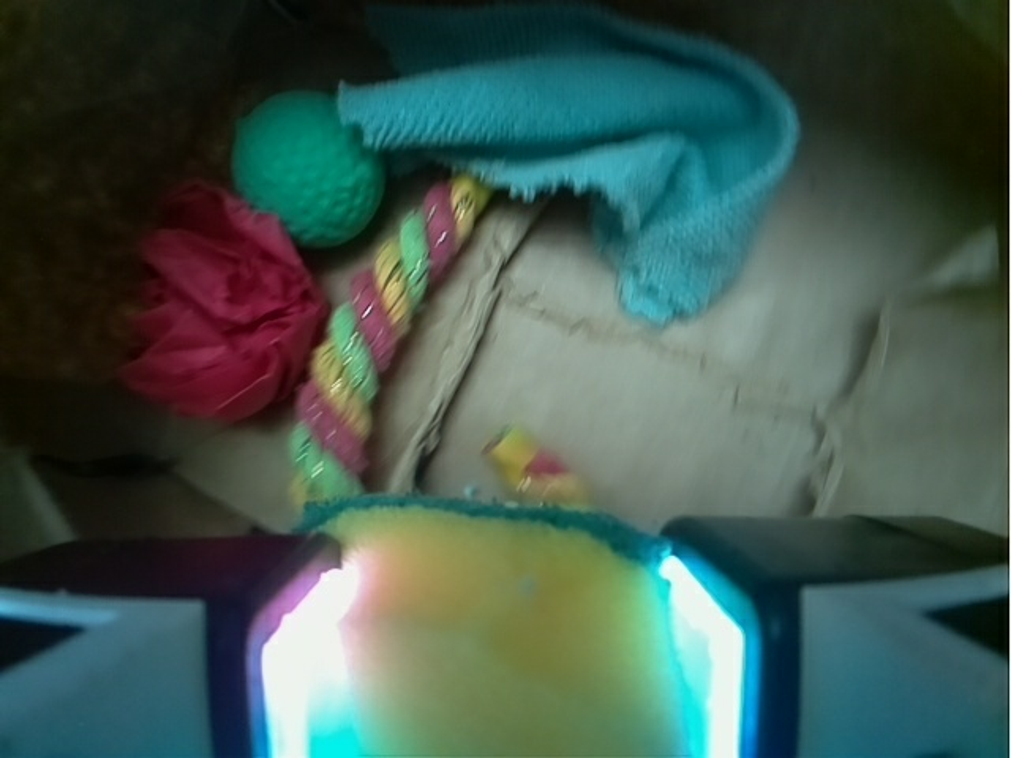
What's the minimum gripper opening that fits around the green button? no green button visible
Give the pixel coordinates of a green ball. (308, 166)
